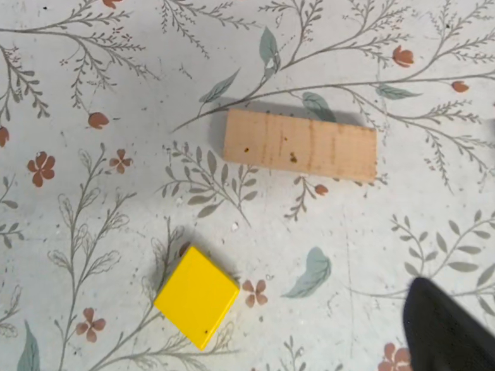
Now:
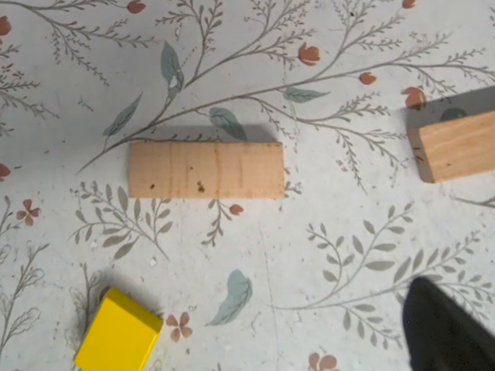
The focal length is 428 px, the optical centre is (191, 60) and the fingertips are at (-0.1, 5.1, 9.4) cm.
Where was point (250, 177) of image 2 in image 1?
[342, 156]
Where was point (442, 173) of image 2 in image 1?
out of view
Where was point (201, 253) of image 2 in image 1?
[283, 225]
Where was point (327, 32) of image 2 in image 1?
[423, 39]
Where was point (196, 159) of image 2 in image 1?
[290, 132]
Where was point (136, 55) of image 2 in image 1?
[237, 35]
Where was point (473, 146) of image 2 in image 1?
out of view
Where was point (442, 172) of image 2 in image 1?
out of view
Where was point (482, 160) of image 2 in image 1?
out of view
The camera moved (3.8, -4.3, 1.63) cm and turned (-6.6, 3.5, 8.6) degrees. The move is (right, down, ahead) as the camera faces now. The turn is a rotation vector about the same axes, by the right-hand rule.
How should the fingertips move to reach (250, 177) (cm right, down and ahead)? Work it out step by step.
Match in image 1: (342, 156)
Lens distortion: small
Corrected for the turn = (342, 156) rotated by (6.6, -3.5, -8.6) degrees = (320, 83)
Shift in y = 83 - 177 = -94 px
Pixels from centre = 83 - 60 = 23 px
Depth = (focal length × move down - pixels from centre × move ahead) / shift = (428 × (-4.3) - 23 × 1.63) / (-94) = (-1840.4 - 37.49) / (-94) = -1877.89 / (-94) = 20.0 cm
Right of the camera ≈ 2.8 cm
Down from the camera ≈ 5.1 cm
Offset = (right, down, depth) - fingertips = (2.8, 5.1, 20.0) - (-0.1, 5.1, 9.4) = (2.9, 0.0, 10.6) cm
Between the fingers? no
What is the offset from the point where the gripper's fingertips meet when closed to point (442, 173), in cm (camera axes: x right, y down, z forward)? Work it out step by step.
Match in image 1: out of view, so can't triangulate
Depth ≈ 19.6 cm
Right of the camera ≈ 11.5 cm
Down from the camera ≈ 4.8 cm
Offset = (right, down, depth) - fingertips = (11.5, 4.8, 19.6) - (-0.1, 5.1, 9.4) = (11.6, -0.3, 10.2) cm
Between the fingers? no
